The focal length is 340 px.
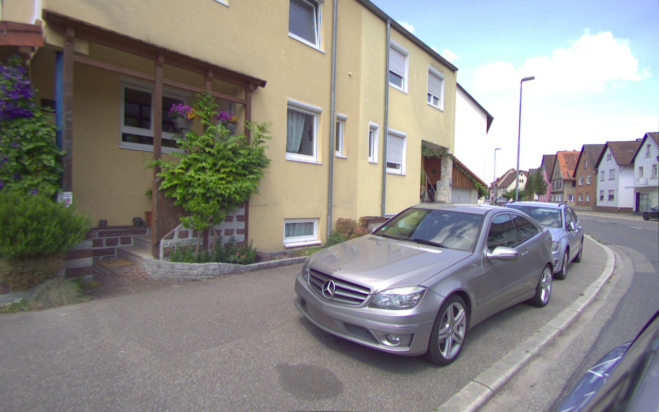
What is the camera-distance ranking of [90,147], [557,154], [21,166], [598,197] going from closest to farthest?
[21,166], [90,147], [598,197], [557,154]

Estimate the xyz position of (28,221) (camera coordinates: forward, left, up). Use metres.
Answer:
(3.77, 3.28, -0.21)

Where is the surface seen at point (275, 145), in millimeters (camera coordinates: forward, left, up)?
(7573, 1107, 1214)

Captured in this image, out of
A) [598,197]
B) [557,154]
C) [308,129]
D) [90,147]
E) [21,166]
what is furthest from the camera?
[557,154]

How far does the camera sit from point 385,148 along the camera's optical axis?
10599mm

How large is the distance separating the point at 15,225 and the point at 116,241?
2760 millimetres

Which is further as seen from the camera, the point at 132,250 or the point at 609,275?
the point at 609,275

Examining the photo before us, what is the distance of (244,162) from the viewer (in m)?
6.30

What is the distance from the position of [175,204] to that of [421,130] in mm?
9473

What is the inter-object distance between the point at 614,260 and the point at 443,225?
7056mm

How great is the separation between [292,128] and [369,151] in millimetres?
2880

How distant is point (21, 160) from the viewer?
440 cm

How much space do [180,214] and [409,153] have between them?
837 centimetres

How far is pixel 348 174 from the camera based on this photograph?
376 inches

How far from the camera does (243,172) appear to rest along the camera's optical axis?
6.42 metres

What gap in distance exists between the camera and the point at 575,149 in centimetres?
7020

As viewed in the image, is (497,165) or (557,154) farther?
(557,154)

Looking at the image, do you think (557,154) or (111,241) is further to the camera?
(557,154)

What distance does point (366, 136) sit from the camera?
10.0 meters

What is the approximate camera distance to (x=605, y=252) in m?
10.5

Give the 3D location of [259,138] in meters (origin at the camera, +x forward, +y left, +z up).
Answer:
(7.25, 1.39, 1.30)

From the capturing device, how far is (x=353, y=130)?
31.4 ft

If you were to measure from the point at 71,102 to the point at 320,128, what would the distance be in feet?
17.1
